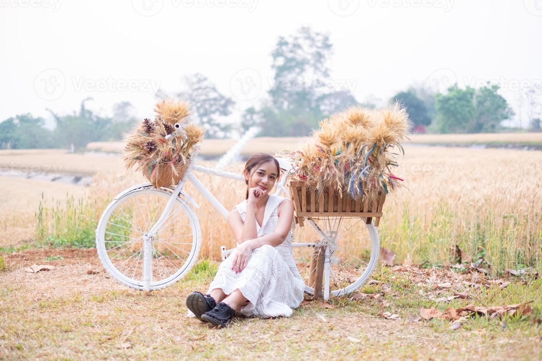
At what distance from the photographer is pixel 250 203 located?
3.15 m

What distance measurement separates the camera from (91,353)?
8.05ft

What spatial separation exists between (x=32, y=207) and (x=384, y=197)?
5914 millimetres

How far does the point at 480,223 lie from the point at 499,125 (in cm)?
419

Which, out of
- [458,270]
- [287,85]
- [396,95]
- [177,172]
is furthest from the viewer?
[287,85]

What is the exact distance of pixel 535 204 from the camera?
177 inches

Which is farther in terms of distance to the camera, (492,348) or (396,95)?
(396,95)

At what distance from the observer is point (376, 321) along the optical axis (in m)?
2.99

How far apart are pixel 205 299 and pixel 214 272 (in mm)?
1565

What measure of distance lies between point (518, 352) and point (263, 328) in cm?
134

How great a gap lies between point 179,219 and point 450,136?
23.8ft

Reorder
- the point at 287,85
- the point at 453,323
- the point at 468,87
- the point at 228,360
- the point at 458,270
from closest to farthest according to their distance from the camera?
the point at 228,360 → the point at 453,323 → the point at 458,270 → the point at 468,87 → the point at 287,85

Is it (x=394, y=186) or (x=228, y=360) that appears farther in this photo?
(x=394, y=186)

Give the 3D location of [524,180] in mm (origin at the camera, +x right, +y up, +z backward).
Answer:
(2823, 2, -5273)

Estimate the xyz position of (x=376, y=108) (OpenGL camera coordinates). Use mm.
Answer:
(757, 514, -3395)

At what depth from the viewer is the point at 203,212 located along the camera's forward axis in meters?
5.34

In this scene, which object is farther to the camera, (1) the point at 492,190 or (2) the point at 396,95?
(2) the point at 396,95

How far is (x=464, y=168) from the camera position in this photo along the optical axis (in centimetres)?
734

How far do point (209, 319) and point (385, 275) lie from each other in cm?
207

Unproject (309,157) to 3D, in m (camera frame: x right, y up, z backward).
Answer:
(0.26, 0.15, -3.21)

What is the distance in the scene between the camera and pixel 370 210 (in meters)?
3.38

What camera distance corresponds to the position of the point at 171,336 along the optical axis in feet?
8.86

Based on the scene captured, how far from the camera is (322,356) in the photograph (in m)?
2.37
